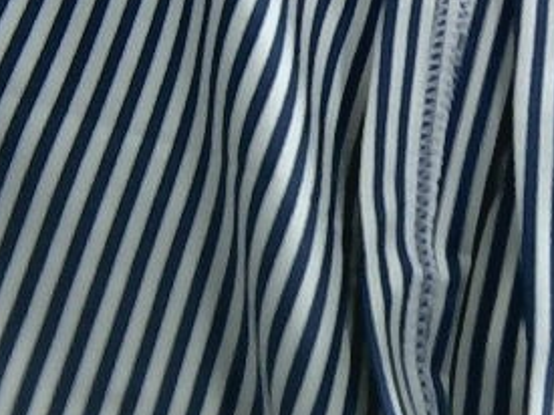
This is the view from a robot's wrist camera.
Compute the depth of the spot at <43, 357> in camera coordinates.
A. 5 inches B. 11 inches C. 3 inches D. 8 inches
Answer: D
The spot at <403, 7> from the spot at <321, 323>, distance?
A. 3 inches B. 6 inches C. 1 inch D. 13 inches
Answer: A
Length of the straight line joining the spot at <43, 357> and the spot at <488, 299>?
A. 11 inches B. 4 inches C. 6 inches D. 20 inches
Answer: B
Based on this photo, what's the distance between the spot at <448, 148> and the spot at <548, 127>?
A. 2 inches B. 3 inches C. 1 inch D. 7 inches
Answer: C
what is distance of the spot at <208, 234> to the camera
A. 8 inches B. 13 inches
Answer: A
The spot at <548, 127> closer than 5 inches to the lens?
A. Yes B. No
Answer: B
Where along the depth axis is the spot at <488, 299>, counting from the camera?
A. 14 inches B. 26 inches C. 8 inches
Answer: C
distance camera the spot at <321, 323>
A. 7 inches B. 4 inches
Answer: A
